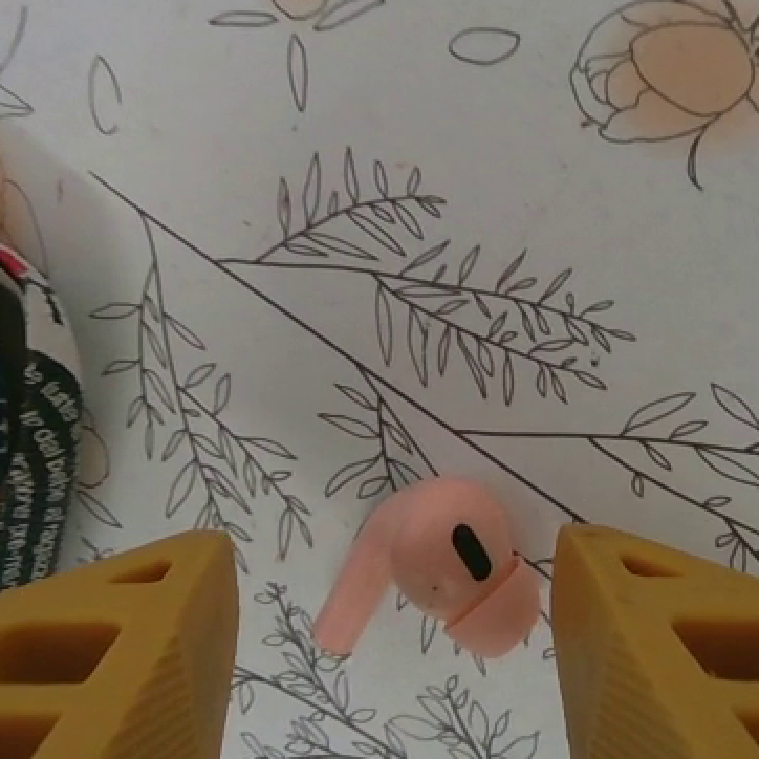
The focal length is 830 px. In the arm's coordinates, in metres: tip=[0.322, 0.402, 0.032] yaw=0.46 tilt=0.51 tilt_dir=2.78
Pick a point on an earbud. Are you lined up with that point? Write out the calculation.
Earbud: pixel (437, 541)
Going straight down, the gripper lands at: (421, 537)
Gap right in the picture: about 0.002 m
Gap up in the picture: about -0.001 m
Picture right, in the arm's axes = (cos(yaw), sin(yaw)) = (cos(0.46), sin(0.46)) = (0.896, 0.444)
Picture up, in the arm's axes = (-sin(yaw), cos(yaw)) = (-0.444, 0.896)
Move = gap right * picture right + gap up * picture up = 0.002 * (0.896, 0.444) + (-0.001) * (-0.444, 0.896) = (0.002, 0.000) m
Goal = tip + move = (0.322, 0.402) + (0.002, 0.000) = (0.324, 0.402) m
Length of the move = sqrt(0.002^2 + 0.000^2) = 0.002 m
Lined up (within 0.02 m)? 0.002 < 0.02, so yes
